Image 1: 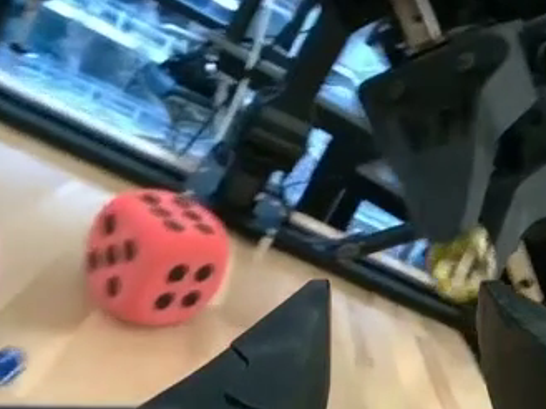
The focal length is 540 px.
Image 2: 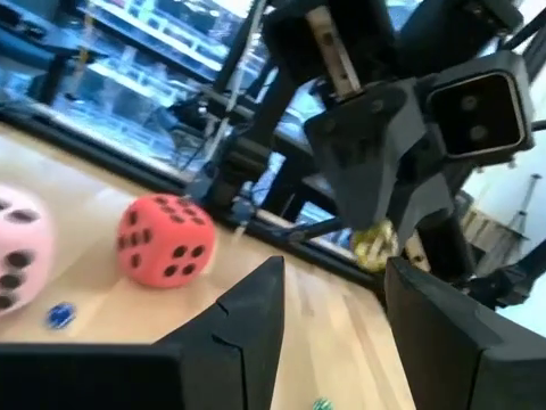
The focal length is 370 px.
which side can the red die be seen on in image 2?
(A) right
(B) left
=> B
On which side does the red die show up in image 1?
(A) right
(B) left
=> B
